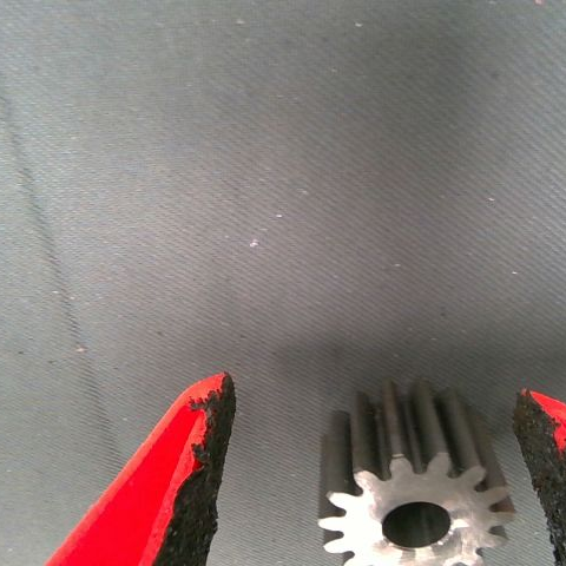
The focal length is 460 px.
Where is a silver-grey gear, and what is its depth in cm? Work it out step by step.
Pixel: (415, 492)
Endpoints: (322, 473), (501, 473)
Size in the image = 501 - 322 = 179 px
Actual size ≈ 3.7 cm
Depth = focal length * actual size / size in the image = 460 * 3.7 / 179 = 9.5 cm
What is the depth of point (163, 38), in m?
0.078
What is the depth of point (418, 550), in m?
0.097
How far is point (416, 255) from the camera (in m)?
0.096
